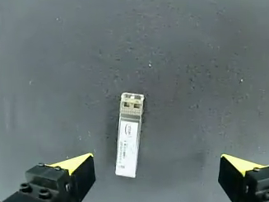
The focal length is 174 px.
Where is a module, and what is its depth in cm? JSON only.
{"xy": [129, 147], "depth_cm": 10.6}
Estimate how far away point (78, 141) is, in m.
0.113
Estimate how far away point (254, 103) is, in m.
0.115
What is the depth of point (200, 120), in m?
0.115
